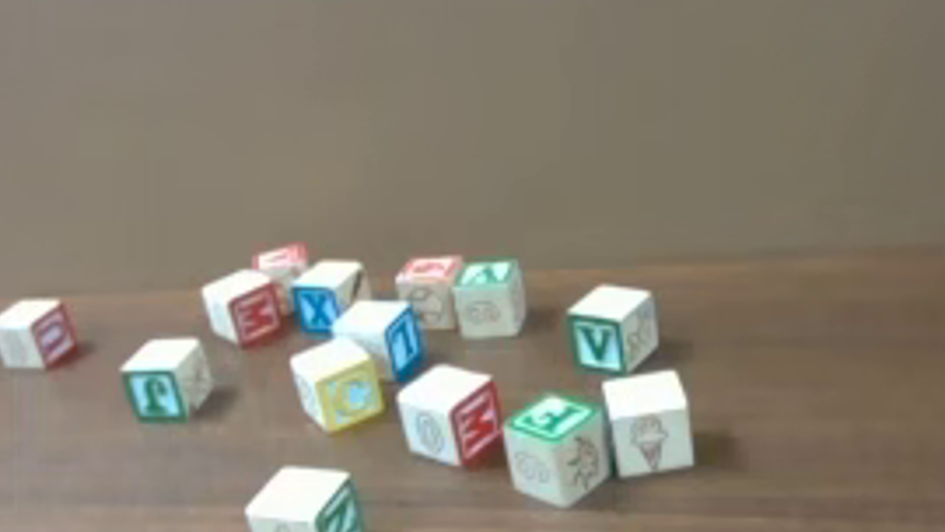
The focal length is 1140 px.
Give me the width of the cat cube near (551, 439), please.
Approx. 4.0 cm.

Ranking the neighbour cube near (334, 372) and the cat cube near (551, 439) by distance from the camera, which comes out farther?
The neighbour cube.

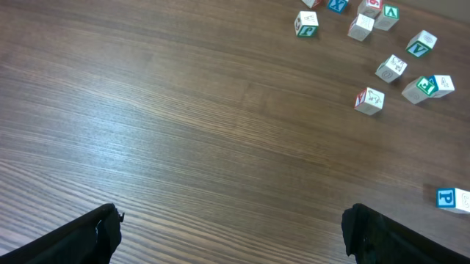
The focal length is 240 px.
Ranking the neighbour cube near (452, 197) and the cat cube near (391, 70) by distance from the camera, which comes out farther?
The cat cube.

